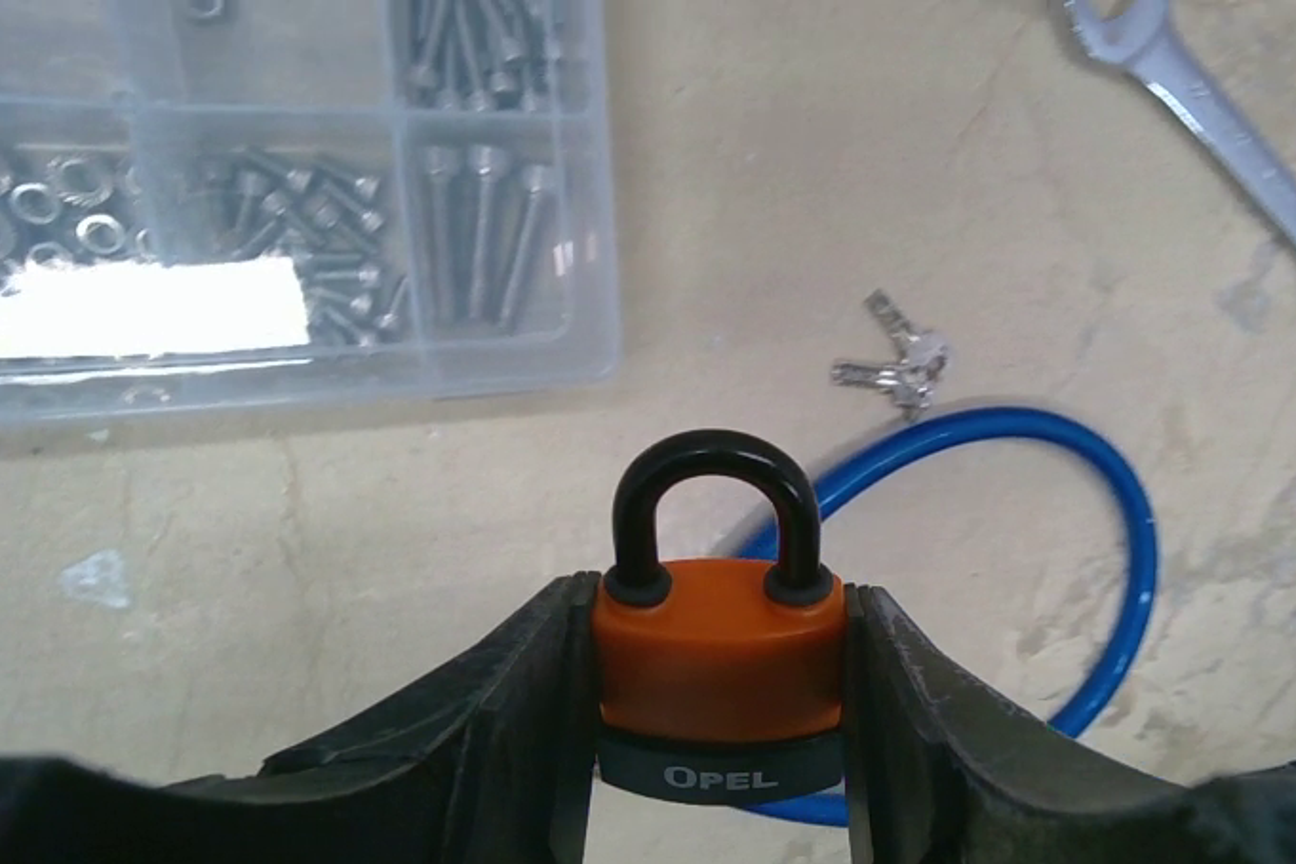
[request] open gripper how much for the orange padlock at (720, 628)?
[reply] Just about 3.9 cm.
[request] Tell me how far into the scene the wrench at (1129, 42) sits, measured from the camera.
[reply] Looks like 28.3 cm.
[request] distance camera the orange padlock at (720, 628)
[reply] 12.3 cm.
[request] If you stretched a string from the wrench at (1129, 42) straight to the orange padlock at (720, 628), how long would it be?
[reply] It comes to 27.1 cm.
